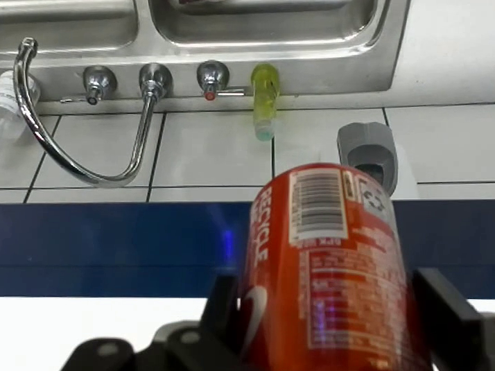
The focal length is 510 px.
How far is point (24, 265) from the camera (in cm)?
29.6
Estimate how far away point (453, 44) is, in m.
0.836
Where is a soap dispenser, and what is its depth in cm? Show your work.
Pixel: (368, 147)
Endpoints: (338, 158), (397, 158)
Size in pixels = 397 - 338 = 59 px
Real size ≈ 7.9 cm
Depth = focal length · real size / size in pixels = 510 · 7.9 / 59 = 68.3 cm
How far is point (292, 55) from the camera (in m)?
0.859
